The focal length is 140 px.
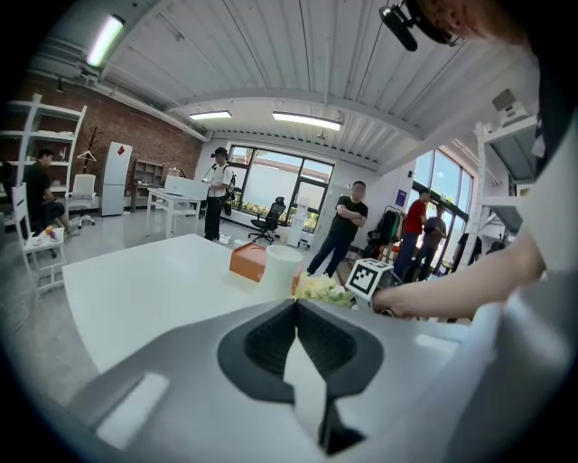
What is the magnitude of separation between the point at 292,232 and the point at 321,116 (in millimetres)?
2645

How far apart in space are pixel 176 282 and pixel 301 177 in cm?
399.0

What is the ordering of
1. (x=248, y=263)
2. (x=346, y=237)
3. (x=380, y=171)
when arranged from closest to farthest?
(x=248, y=263) → (x=346, y=237) → (x=380, y=171)

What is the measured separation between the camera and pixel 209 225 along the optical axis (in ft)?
7.14

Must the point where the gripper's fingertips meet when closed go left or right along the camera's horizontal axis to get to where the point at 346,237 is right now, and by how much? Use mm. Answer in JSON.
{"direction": "right", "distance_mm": 678}

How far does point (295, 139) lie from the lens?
339.3 centimetres

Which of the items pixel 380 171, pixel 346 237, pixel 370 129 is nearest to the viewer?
pixel 346 237

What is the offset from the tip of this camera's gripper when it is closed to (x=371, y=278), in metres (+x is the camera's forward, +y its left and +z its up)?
(0.130, -0.149, -0.039)

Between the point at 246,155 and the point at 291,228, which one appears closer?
the point at 291,228

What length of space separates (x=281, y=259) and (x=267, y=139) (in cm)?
433.2

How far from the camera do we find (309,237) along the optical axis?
11.631 feet

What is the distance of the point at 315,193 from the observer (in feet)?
12.64

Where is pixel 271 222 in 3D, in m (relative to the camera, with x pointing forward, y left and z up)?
(3.121, 0.483, 0.225)

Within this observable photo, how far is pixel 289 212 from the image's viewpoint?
4.00 meters

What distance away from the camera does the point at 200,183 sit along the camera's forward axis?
1639 millimetres

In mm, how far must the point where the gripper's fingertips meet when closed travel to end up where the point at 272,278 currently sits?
97

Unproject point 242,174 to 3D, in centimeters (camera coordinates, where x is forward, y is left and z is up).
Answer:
(403.4, 159.3, 182.1)

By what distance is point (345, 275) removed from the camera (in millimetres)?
2372

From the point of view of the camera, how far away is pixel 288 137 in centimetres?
334.6

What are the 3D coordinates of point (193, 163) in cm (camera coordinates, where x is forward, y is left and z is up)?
(379.7, 338.9, 236.1)

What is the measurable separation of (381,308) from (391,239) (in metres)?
3.68

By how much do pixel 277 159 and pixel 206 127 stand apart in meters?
2.68

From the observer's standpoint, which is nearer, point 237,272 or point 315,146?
point 237,272

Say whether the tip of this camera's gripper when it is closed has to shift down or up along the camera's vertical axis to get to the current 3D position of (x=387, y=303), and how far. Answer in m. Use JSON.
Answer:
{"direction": "down", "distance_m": 0.089}

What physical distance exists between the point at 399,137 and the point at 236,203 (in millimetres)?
4562

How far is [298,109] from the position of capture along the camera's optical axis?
2.08 m

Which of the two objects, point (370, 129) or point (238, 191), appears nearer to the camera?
point (370, 129)
